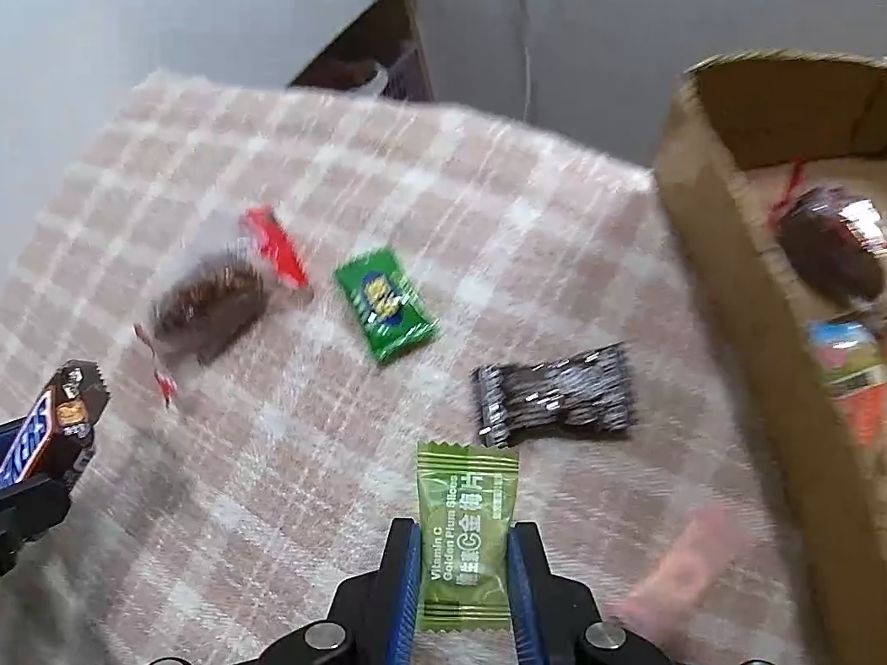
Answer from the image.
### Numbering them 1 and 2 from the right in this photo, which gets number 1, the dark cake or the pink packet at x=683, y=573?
the pink packet

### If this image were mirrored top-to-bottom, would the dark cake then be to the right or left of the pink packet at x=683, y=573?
left

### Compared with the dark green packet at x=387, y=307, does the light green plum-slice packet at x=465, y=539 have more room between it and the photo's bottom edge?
no

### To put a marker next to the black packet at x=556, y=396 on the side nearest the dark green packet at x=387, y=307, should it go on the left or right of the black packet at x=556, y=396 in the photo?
left

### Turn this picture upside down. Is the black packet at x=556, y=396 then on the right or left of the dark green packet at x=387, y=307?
left

